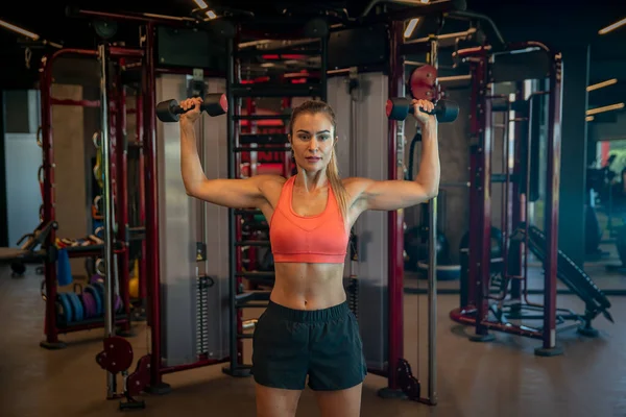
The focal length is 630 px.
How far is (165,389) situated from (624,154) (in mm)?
11336

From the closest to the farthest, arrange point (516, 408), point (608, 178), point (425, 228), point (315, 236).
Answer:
1. point (315, 236)
2. point (516, 408)
3. point (425, 228)
4. point (608, 178)

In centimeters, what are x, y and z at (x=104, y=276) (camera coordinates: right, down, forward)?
(-120, 39, 361)

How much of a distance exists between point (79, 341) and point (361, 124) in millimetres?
3048

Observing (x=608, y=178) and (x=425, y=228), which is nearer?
(x=425, y=228)

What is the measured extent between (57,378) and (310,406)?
180 cm

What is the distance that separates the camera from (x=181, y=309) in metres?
4.11

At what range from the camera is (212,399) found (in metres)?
3.87

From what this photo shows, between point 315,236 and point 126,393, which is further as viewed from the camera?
point 126,393

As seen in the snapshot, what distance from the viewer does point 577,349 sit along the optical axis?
16.3 feet

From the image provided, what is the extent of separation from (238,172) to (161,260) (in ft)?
2.49

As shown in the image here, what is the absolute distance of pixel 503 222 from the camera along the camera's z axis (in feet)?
18.5

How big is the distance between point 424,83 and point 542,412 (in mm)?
2027

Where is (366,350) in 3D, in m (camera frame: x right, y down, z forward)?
(0.35, 0.93, 4.09)

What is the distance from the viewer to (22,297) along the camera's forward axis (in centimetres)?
696

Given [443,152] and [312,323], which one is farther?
[443,152]

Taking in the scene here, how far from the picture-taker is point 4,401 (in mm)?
3840

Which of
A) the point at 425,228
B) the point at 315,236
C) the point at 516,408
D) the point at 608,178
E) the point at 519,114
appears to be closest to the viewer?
the point at 315,236

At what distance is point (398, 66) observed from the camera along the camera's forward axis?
375cm

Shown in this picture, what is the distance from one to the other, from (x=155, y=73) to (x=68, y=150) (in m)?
4.86

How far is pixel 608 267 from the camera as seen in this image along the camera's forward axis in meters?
9.00

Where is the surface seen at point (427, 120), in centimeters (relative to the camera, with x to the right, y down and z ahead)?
(43, -33, 234)

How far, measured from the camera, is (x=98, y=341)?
5.25 m
